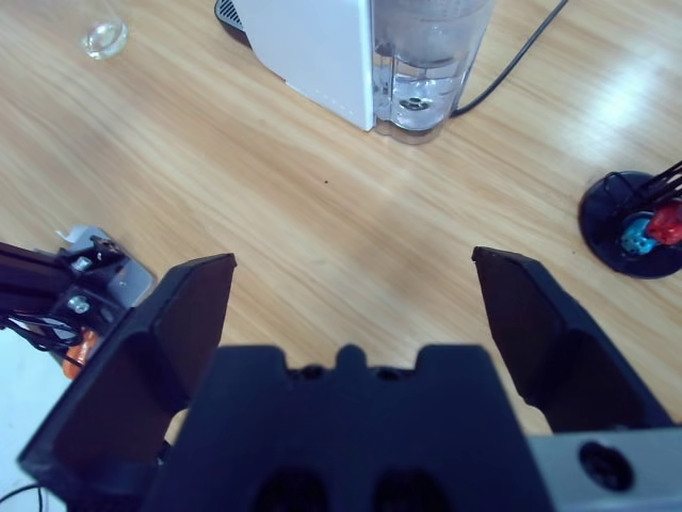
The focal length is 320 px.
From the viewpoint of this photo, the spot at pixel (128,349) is 7 cm away.
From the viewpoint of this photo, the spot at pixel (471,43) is 24 cm away.
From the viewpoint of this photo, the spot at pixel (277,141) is 37 cm away.
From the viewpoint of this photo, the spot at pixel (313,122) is 37 cm away.
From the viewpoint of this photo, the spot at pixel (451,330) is 30 cm away.
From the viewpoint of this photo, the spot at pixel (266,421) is 5 cm away.
